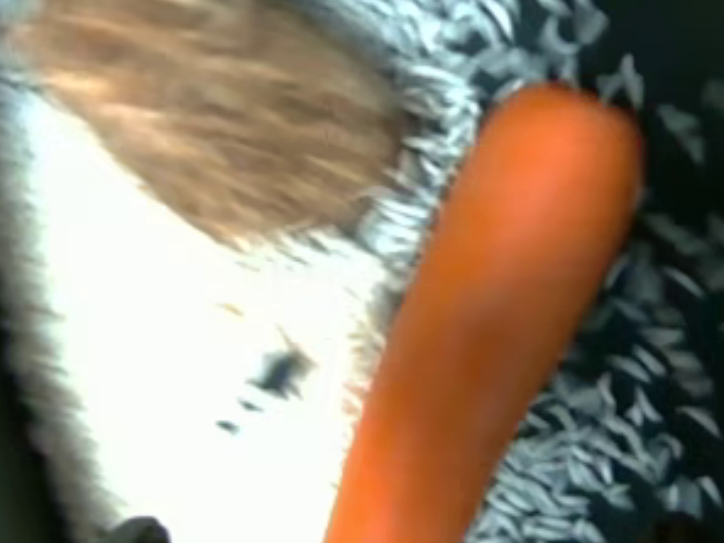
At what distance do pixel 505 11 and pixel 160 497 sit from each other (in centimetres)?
11.7

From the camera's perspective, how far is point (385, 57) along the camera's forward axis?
5.82 inches

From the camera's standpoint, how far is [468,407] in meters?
0.130

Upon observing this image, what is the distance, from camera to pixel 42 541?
165mm

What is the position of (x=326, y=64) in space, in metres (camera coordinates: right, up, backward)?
(-0.006, 0.038, -0.148)

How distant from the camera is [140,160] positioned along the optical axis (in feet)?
0.497

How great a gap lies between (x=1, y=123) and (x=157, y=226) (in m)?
0.034

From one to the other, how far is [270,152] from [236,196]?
0.035ft

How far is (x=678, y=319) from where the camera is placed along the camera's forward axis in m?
0.154

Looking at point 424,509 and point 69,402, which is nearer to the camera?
point 424,509

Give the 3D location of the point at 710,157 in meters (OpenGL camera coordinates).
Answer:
(0.067, 0.022, -0.149)

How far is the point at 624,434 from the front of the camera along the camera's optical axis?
0.521ft

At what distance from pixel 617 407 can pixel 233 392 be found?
0.077 meters

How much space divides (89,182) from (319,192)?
0.043m

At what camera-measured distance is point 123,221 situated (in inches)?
6.07

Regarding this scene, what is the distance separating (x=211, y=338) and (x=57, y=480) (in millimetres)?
43

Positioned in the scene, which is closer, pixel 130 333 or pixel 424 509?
pixel 424 509

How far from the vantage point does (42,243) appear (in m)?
0.155

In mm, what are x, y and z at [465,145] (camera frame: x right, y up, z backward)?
(20, 24, -150)

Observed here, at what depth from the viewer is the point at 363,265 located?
155 mm
